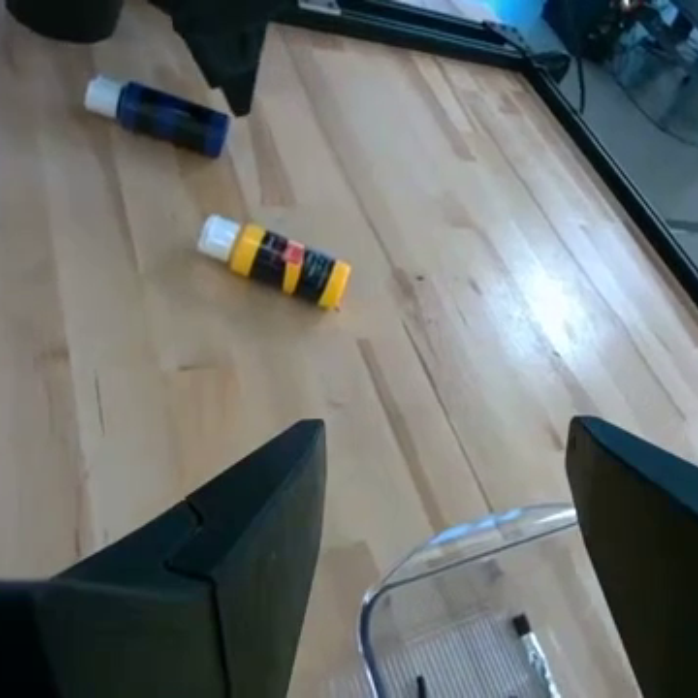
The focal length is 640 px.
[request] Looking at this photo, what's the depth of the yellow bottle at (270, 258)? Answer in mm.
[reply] 415
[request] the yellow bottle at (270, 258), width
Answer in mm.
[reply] 32
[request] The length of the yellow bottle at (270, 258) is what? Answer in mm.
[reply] 98
